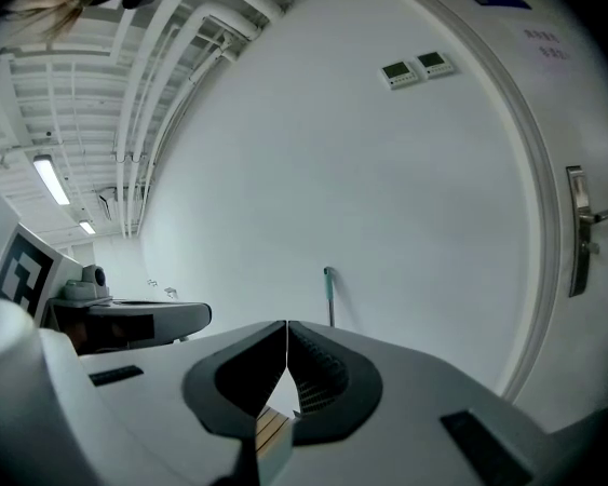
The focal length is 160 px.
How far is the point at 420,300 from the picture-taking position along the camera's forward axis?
39.5 cm

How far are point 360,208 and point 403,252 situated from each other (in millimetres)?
168

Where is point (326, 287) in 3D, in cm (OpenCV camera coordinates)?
(7.5, 14.7, 52.6)

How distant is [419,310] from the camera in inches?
15.69

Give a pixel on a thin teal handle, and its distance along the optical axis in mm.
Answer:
(329, 294), 522 mm

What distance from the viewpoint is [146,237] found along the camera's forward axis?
2364mm

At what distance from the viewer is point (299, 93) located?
1.536ft

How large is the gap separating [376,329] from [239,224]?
0.706 metres

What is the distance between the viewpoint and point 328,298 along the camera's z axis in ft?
1.717

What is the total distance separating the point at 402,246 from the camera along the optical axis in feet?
1.337

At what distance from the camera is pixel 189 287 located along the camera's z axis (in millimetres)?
1279

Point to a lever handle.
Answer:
[604, 216]

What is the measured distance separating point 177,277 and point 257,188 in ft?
5.043

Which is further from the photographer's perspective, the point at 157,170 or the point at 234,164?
the point at 157,170

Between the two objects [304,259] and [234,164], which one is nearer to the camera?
[304,259]

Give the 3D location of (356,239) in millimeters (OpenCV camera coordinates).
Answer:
(156, -10, 470)

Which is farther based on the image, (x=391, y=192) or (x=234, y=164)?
(x=234, y=164)

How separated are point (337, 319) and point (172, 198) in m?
1.700

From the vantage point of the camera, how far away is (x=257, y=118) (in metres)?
0.585
